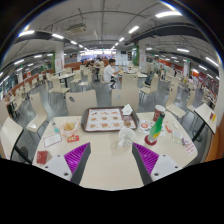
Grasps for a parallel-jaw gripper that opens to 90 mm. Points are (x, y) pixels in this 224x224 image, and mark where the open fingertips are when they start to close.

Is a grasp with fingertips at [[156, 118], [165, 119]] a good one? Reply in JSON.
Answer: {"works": true}

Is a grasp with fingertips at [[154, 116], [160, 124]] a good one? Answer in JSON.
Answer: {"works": false, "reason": "misses"}

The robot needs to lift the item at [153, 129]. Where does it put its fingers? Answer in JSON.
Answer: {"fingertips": [[155, 115], [165, 122]]}

